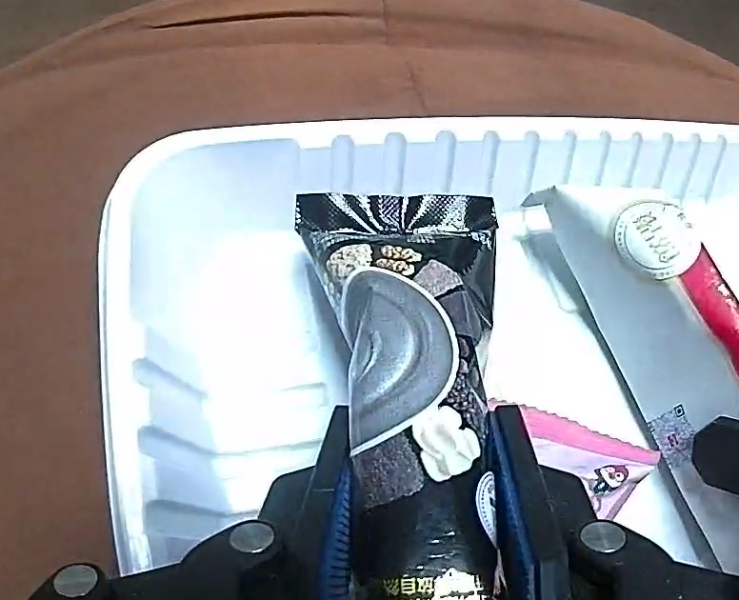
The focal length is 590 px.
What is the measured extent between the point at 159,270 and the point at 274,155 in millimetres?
49

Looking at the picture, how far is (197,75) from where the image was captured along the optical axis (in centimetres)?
24.6

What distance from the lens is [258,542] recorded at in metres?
0.079

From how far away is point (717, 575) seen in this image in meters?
0.067

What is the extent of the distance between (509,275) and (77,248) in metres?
0.157

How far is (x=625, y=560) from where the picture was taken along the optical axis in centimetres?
7.0

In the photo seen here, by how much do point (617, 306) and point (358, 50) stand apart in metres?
0.174

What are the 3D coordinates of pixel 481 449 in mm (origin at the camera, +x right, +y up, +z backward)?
(20, -28, -105)

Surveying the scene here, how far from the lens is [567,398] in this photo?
182 millimetres

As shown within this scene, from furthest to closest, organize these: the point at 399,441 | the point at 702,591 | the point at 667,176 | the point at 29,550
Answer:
the point at 667,176, the point at 29,550, the point at 399,441, the point at 702,591

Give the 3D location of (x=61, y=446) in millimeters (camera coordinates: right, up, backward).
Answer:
(-99, -47, -166)

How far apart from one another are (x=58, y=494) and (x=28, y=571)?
1.09 inches

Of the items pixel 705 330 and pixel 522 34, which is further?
pixel 522 34

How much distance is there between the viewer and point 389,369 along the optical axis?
0.373 ft

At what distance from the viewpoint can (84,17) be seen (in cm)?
111.9

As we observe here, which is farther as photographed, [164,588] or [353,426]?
[353,426]

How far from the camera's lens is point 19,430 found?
165 mm

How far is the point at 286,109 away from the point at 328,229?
0.401ft

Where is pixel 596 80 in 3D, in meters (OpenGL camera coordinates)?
(0.122, 0.119, -0.287)

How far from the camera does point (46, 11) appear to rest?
3.658 feet

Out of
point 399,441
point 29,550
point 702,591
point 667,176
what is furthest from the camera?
point 667,176

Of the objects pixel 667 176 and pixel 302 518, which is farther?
pixel 667 176

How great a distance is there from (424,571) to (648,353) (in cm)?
11.7
